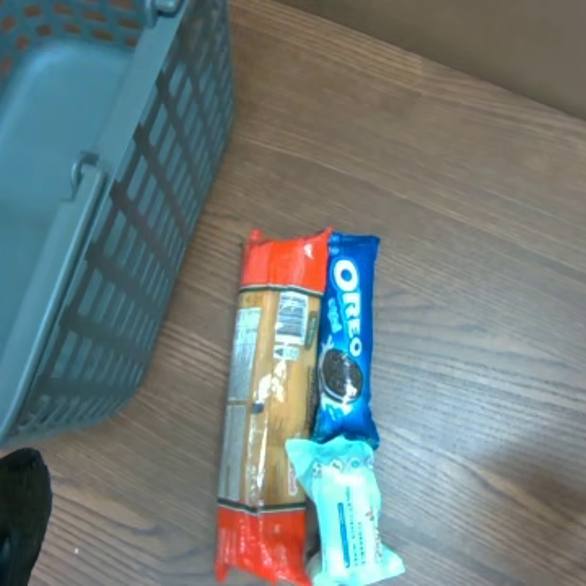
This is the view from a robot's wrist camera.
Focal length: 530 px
**Straight-line check: does the teal packet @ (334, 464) lie within 33 in of the fingertips? Return JSON.**
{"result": true}

**Would moving the gripper to the right take it away from the orange cracker pack @ (261, 518)? Return JSON.**
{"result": true}

**From the gripper's fingertips, is the blue Oreo pack @ (344, 334) farther than 27 in away in a straight line? Return JSON.**
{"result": false}

